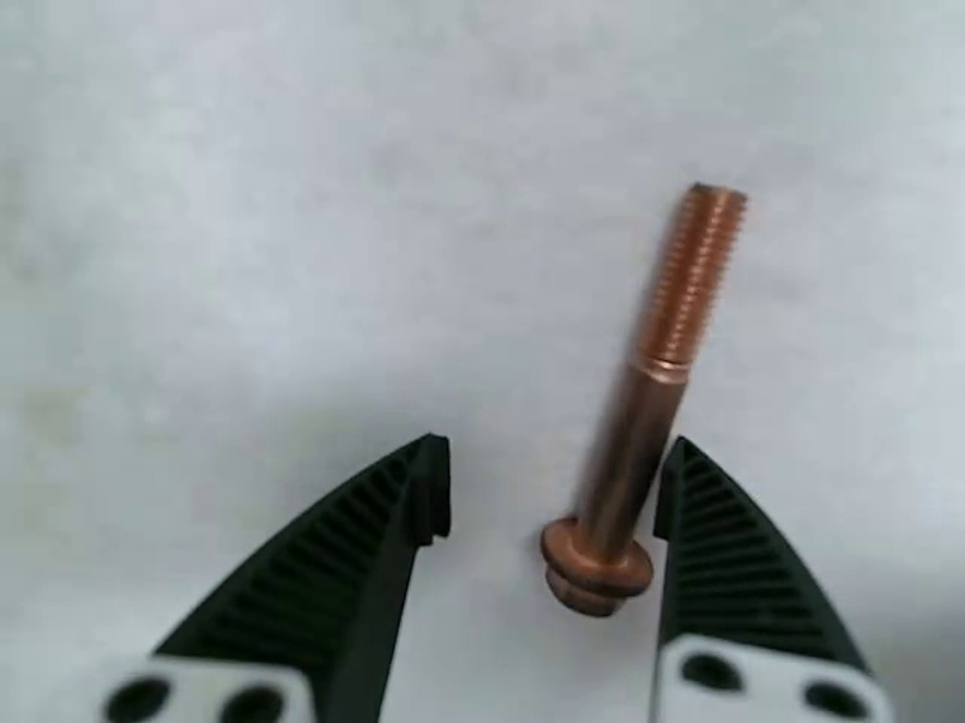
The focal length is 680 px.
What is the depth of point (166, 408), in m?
0.134
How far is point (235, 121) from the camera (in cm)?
11.0
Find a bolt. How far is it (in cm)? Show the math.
Location: (641, 408)
Opposite edges: (583, 611), (691, 187)
Size in the image = sqrt((691 - 583)^2 + (611 - 187)^2) = 438 px
True size ≈ 8.4 cm
Distance from the camera = focal length * true size / size in the image = 680 * 8.4 / 438 = 13.0 cm
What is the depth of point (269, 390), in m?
0.132
